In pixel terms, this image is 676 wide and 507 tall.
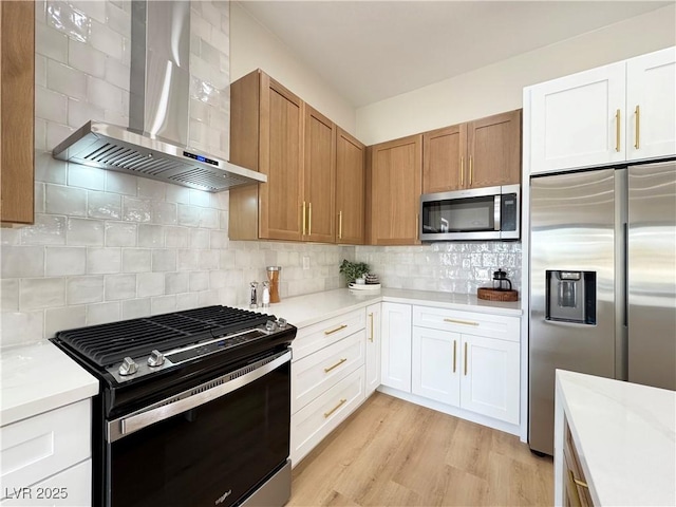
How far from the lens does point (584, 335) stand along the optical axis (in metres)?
1.71

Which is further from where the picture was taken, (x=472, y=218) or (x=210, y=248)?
(x=472, y=218)

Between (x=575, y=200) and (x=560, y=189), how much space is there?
0.34 feet

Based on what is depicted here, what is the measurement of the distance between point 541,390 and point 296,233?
1878mm

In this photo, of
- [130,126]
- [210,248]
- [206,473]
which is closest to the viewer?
[206,473]

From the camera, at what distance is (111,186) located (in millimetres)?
1385

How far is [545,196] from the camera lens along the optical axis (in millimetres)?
1816

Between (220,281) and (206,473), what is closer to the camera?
(206,473)

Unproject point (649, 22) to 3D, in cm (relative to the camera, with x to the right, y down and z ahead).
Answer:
(217, -161, 201)

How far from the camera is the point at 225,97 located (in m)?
1.91

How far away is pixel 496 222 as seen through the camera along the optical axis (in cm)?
222

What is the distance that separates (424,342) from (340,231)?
1.15 meters

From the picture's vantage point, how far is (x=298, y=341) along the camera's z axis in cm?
161

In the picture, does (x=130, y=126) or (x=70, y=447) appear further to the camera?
(x=130, y=126)

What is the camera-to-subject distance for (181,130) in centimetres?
152

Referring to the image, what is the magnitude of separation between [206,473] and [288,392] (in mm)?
462

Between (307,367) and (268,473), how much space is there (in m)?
0.52

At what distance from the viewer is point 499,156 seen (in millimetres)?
2283

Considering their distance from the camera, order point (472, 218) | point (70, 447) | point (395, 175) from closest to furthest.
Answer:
point (70, 447) < point (472, 218) < point (395, 175)

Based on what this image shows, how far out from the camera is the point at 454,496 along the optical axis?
1.54m

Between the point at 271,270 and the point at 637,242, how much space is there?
2.18m

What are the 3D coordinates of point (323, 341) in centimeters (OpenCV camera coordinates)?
(-9, 55, 181)

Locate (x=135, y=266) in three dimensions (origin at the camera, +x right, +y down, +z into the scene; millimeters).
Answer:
(-1034, 68, 1478)
